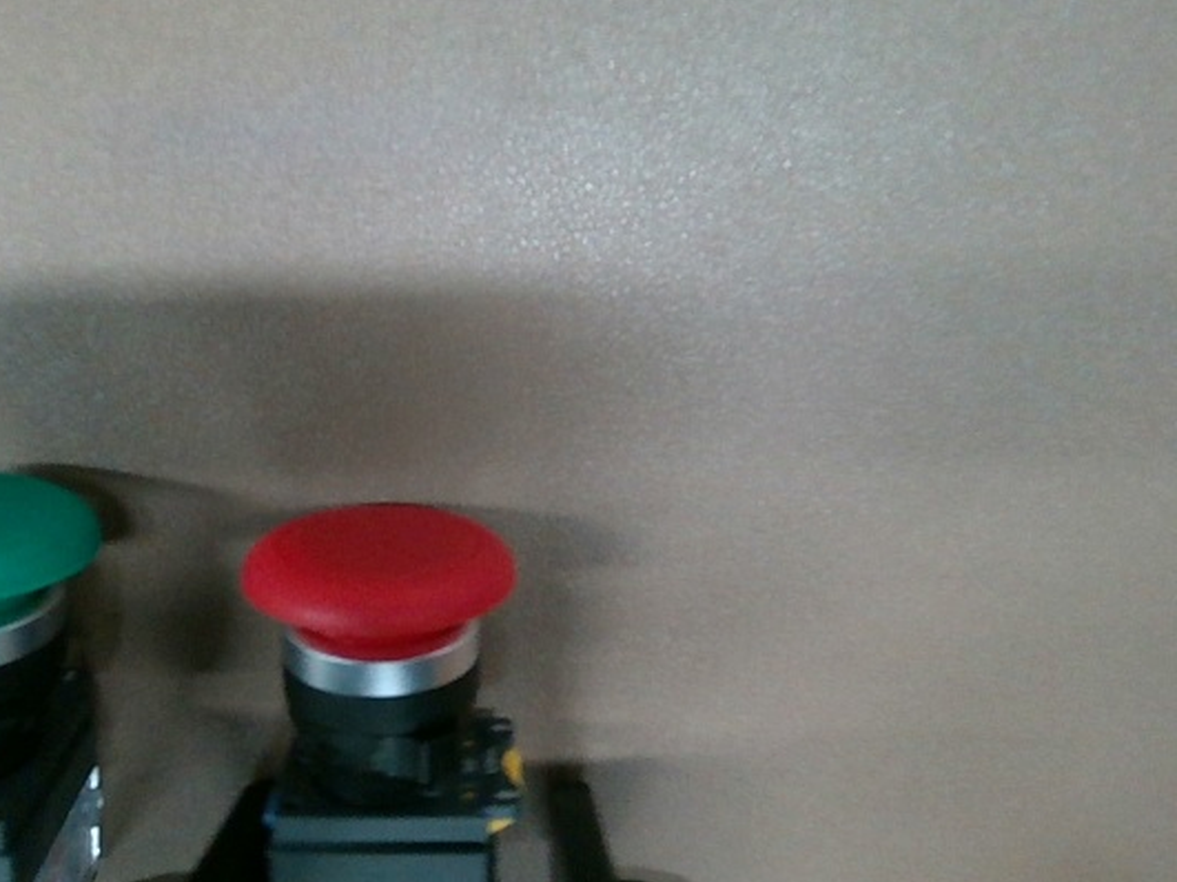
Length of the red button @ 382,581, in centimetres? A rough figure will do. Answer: About 4 cm
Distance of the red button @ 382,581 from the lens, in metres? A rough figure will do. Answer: About 0.12 m
